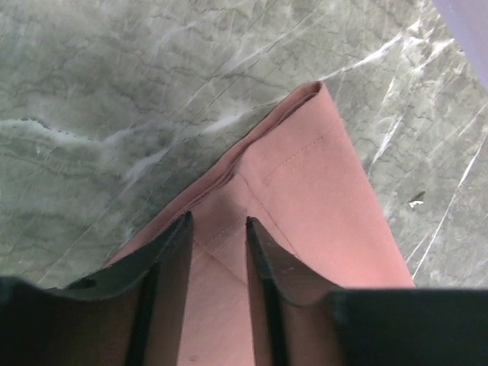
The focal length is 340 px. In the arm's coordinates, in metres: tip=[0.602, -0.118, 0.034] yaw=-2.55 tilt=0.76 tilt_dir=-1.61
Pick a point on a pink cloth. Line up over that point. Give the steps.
Pink cloth: at (320, 198)
Going straight down, the gripper lands at: (208, 214)
Error right in the picture ≈ 0.067 m
Error up in the picture ≈ -0.001 m
Picture right, in the arm's axes = (cos(yaw), sin(yaw)) = (cos(-2.55), sin(-2.55)) = (-0.830, -0.558)
Picture up, in the arm's axes = (-sin(yaw), cos(yaw)) = (0.558, -0.830)
Move = error right · picture right + error up · picture up = 0.067 · (-0.830, -0.558) + (-0.001) · (0.558, -0.830) = (-0.056, -0.037) m
Goal = tip + move = (0.602, -0.118) + (-0.056, -0.037) = (0.546, -0.155) m
Length of the move = √((-0.056)² + (-0.037)²) = 0.067 m
Lined up before moving (within 0.02 m)? 0.067 ≥ 0.02, so no
